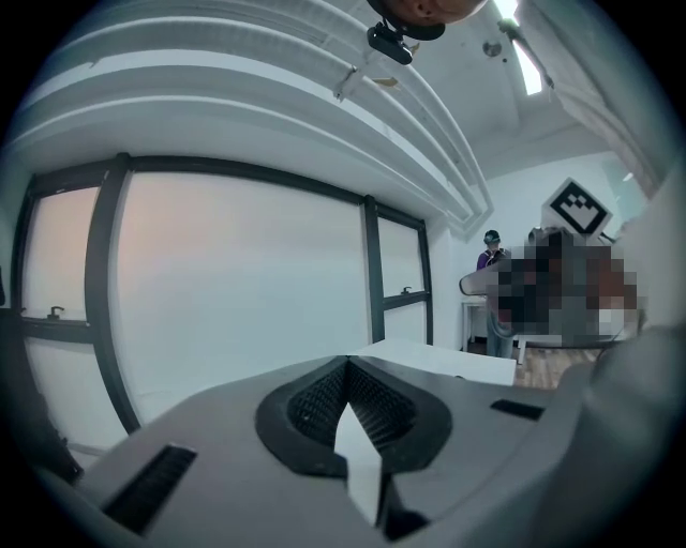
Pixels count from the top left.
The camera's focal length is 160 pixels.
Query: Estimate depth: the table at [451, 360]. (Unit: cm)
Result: 51.5
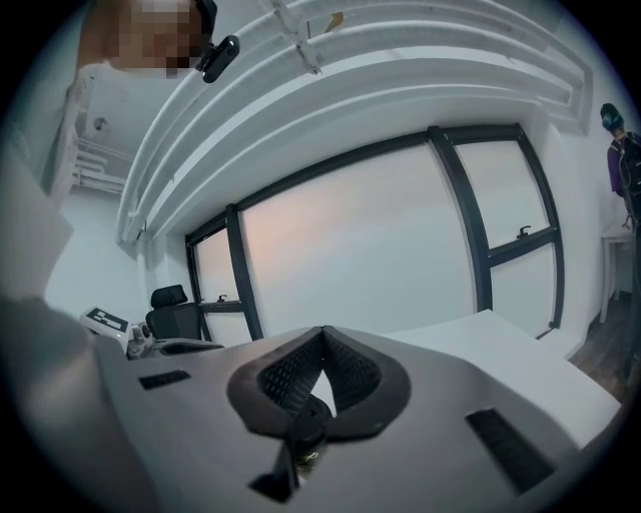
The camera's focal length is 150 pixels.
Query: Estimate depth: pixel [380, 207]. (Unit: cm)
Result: 88.9
